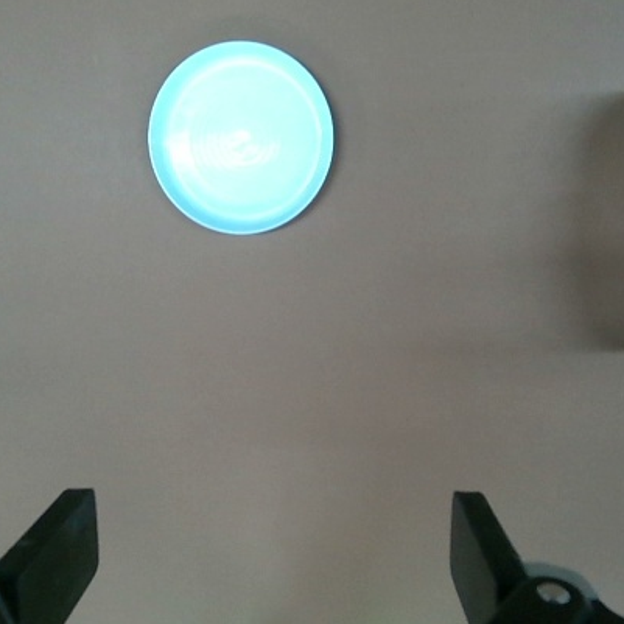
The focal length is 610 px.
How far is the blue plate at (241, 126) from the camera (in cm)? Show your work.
Physical size ≈ 18.6 cm
Edge pixels: (240, 41), (240, 234)
Size in pixels = 234 - 41 = 193 px
Depth = focal length · physical size / size in pixels = 610 · 18.6 / 193 = 58.8 cm
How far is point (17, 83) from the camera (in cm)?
61.8
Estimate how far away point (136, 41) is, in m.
0.601
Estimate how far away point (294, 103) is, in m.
0.591
